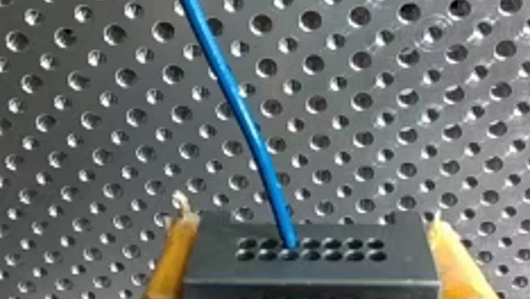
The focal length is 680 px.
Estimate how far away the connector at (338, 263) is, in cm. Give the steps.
Physical size ≈ 4.0 cm
Endpoints: (187, 262), (434, 265)
Apparent size = √((434 - 187)² + (265 - 262)²) = 247 px
Distance = focal length · physical size / apparent size = 680 · 4.0 / 247 = 11.0 cm
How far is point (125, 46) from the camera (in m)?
0.284
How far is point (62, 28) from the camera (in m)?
0.279
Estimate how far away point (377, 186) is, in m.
0.328
